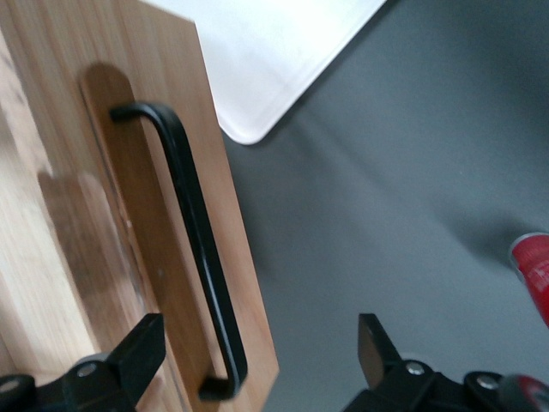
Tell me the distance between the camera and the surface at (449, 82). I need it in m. 0.324
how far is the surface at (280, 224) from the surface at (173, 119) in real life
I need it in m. 0.296
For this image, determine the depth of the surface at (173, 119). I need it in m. 0.149
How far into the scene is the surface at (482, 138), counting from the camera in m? 0.328
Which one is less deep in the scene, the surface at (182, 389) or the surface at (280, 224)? surface at (182, 389)
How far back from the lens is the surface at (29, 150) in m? 0.124
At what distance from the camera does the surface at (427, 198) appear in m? 0.363
